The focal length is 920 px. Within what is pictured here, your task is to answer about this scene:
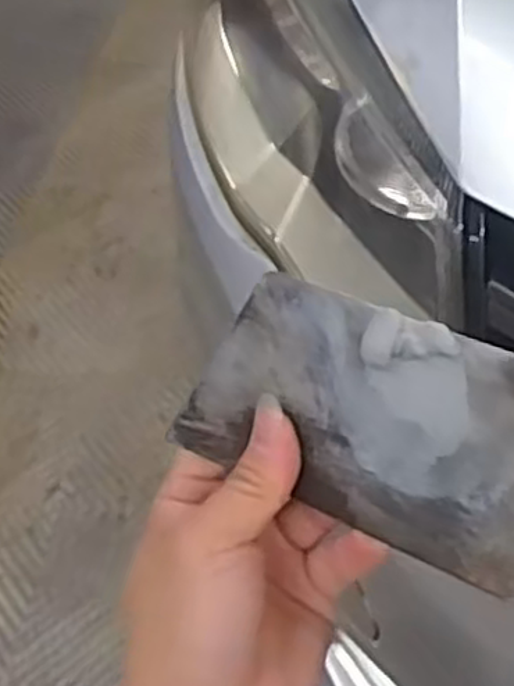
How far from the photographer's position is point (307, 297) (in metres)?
0.316

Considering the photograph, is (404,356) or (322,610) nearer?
(404,356)

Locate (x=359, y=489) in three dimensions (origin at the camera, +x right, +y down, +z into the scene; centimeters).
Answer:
(3.5, 4.8, 31.6)

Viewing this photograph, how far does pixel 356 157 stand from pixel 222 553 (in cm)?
28.9

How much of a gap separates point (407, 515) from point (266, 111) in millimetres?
378

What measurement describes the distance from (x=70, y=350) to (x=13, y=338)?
3.33 inches

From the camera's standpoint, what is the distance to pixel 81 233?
59.08 inches

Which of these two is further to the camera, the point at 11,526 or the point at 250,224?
the point at 11,526

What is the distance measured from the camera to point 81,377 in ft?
4.217

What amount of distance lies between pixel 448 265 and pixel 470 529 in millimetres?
154

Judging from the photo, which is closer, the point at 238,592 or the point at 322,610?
the point at 238,592

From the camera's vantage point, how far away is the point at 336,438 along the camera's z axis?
0.318 meters

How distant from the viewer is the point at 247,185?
0.576m

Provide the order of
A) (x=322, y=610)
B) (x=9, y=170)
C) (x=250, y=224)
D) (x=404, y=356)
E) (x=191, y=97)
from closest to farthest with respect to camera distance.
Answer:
(x=404, y=356) < (x=322, y=610) < (x=250, y=224) < (x=191, y=97) < (x=9, y=170)

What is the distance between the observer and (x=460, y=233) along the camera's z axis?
413mm

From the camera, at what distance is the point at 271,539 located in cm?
34.6

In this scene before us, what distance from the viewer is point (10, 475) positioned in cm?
117.8

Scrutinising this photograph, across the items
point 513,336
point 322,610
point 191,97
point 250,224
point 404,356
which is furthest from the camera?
point 191,97

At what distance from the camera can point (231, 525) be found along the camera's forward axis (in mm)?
314

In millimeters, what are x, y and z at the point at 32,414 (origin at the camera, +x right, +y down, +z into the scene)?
(-290, 89, 1244)

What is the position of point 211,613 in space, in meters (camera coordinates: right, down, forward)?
(-0.014, 0.084, 0.305)

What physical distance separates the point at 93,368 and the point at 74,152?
0.480 meters
